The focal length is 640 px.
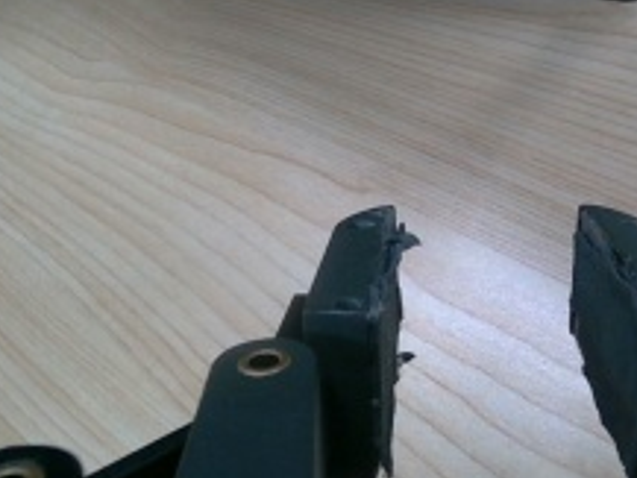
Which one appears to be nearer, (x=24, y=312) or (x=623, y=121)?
(x=623, y=121)

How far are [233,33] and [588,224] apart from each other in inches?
8.21

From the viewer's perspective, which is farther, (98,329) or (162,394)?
(98,329)

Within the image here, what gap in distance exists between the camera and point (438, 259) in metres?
0.177

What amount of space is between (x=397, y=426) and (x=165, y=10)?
21.8cm

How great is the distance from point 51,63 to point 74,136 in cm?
5.6

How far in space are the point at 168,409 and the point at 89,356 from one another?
38 mm

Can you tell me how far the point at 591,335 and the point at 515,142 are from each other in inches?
4.23

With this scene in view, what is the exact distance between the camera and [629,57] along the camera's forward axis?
18.0 centimetres

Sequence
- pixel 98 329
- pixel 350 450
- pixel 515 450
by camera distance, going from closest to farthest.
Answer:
pixel 350 450 < pixel 515 450 < pixel 98 329

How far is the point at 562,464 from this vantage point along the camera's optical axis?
13.9cm

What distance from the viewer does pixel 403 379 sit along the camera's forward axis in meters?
0.166

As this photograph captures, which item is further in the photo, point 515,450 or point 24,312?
point 24,312

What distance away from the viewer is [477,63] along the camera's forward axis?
205mm

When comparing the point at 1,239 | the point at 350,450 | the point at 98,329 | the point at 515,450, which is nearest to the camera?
the point at 350,450

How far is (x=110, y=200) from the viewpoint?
0.816ft

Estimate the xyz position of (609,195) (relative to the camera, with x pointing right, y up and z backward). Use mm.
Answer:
(79, 12, -163)

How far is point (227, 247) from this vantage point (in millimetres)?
214

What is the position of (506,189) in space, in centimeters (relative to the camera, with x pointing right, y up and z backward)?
(5.4, 1.4, -17.8)

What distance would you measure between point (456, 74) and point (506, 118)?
27 mm

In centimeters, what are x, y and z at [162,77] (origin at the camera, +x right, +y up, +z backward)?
(-6.1, 6.6, -27.2)

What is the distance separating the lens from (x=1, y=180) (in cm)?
28.3

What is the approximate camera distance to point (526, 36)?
20.1 centimetres
